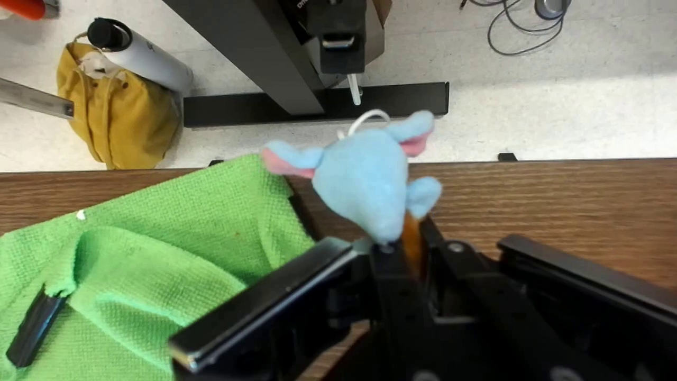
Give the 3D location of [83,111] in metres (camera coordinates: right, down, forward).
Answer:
(-0.540, -0.170, 0.822)

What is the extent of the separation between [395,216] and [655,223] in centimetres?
13.8

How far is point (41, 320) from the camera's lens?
20.3cm

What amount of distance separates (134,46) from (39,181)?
0.606m

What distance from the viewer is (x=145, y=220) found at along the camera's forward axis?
0.210 m

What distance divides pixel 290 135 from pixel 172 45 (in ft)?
1.277

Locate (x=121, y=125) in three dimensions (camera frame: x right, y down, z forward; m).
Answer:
(-0.453, -0.139, 0.809)

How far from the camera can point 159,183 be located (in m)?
0.209

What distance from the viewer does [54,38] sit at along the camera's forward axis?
3.380 ft

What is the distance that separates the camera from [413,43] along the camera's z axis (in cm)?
94.3

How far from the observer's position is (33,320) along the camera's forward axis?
203 millimetres

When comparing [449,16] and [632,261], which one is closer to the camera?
[632,261]

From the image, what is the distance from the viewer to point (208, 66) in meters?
0.962

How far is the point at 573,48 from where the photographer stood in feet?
2.957

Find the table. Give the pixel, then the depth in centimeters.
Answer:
[555,195], 18.9 centimeters

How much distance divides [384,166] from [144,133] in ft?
2.709

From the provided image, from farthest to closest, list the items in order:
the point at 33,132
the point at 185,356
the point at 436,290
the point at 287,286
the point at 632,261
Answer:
the point at 33,132 → the point at 632,261 → the point at 436,290 → the point at 287,286 → the point at 185,356

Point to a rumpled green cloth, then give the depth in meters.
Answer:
(168, 249), 0.198 meters

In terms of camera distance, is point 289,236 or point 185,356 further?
point 289,236
